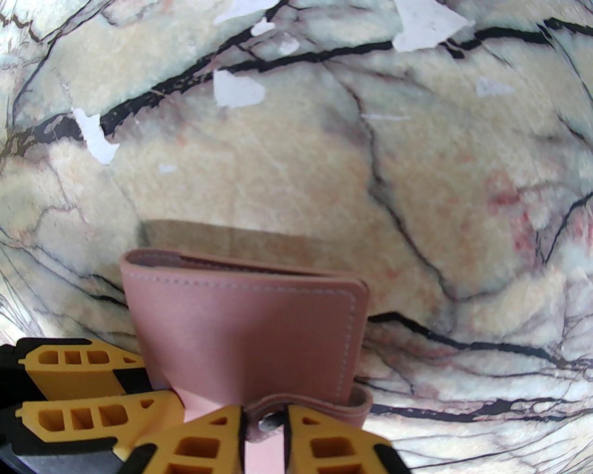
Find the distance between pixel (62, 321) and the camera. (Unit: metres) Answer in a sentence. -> From the viewpoint of this photo, pixel (62, 321) is 0.139 m away.
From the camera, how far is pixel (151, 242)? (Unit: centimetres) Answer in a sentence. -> The distance between the lens and pixel (151, 242) is 10.0 cm.
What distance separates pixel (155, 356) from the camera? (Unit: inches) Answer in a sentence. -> The camera is separated from pixel (155, 356) by 3.8 in.
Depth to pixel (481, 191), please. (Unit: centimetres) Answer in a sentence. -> The estimated depth of pixel (481, 191) from the camera is 6.5 cm.
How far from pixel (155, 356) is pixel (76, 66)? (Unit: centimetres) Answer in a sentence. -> distance from pixel (76, 66) to pixel (155, 356) is roughly 11.4 cm
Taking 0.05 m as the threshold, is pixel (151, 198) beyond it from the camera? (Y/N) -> Y
